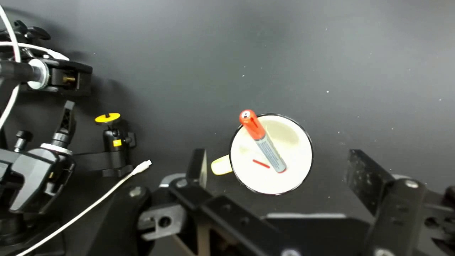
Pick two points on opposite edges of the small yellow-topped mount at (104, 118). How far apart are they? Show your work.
Actual span ≈ 3.5 cm
Endpoints: (95, 120), (120, 117)
Span in pixels = √((120 - 95)² + (120 - 117)²) = 25 px
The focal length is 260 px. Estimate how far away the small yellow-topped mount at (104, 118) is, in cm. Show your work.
Distance from the camera = focal length × actual span / span in pixels = 260 × 3.5 / 25 = 36.4 cm
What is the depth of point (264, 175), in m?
0.299
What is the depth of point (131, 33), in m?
0.400
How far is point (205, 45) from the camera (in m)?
0.386
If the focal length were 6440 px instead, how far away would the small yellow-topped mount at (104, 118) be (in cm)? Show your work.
Distance from the camera = focal length × actual span / span in pixels = 6440 × 3.5 / 25 = 901.6 cm
